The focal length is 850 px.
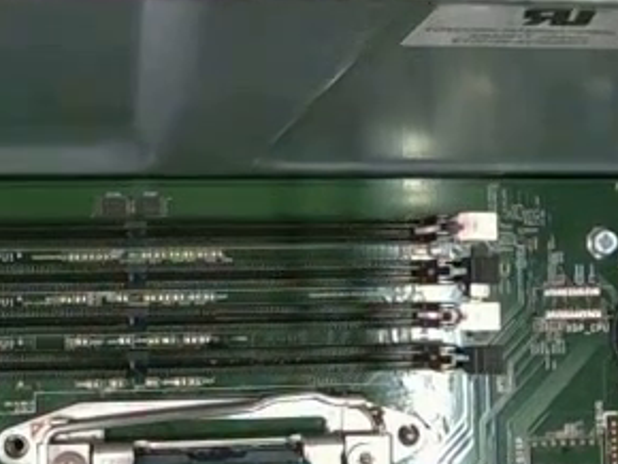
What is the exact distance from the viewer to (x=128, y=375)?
193 mm

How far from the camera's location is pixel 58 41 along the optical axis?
105 millimetres

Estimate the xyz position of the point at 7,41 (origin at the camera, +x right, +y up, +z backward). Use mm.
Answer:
(-39, 24, -105)

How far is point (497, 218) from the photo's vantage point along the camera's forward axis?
22.0 centimetres

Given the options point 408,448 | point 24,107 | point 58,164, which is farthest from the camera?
point 408,448

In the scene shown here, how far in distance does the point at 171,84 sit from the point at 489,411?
0.130 m

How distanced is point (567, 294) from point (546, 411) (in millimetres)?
30

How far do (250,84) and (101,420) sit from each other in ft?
0.328

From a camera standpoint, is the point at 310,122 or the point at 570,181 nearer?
the point at 310,122

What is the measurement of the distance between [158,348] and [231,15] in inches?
4.61

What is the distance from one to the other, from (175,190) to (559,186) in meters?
0.097

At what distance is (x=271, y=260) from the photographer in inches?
8.04

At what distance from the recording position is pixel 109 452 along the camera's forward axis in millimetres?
188

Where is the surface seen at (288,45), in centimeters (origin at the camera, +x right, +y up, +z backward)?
(-0.3, 2.3, -10.7)

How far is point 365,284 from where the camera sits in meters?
0.208

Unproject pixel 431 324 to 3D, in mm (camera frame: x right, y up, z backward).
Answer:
(29, -22, -209)

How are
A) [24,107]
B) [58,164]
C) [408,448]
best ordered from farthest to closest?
1. [408,448]
2. [58,164]
3. [24,107]

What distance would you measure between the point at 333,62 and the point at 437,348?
0.349 feet

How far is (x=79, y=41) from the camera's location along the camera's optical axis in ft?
0.346

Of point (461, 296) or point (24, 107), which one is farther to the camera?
point (461, 296)

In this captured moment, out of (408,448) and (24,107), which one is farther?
(408,448)

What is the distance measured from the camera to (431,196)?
0.214m

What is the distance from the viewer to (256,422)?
0.199 meters
